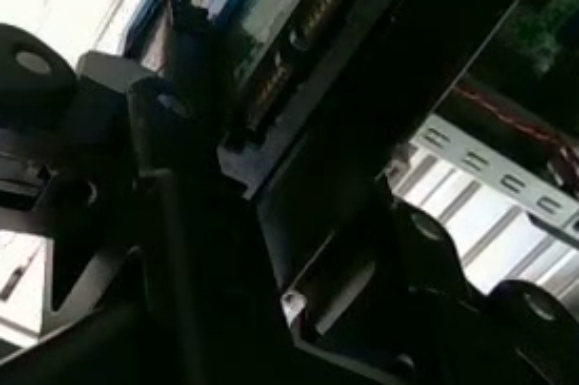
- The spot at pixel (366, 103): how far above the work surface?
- approx. 38.0 cm
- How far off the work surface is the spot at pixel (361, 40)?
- approx. 38.0 cm
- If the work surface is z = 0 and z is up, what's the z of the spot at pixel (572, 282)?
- approx. 0.0 cm
